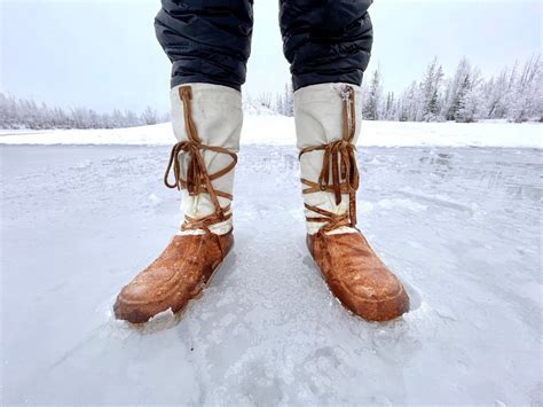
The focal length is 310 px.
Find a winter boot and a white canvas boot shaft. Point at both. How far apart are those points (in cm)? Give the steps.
Winter boot: pixel (198, 203), depth ≈ 55.7 cm
White canvas boot shaft: pixel (211, 132), depth ≈ 54.4 cm
Difference in the image plane ≈ 12.7 cm
Depth difference = 55.7 − 54.4 = 1.3 cm
Total distance = √(difference in the image plane² + depth difference²) = √(12.7² + 1.3²) = 12.8 cm
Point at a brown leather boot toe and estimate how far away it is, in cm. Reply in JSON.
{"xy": [173, 276], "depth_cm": 45.4}
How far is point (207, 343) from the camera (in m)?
0.399
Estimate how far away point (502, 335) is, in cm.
41.3
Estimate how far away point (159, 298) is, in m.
0.423
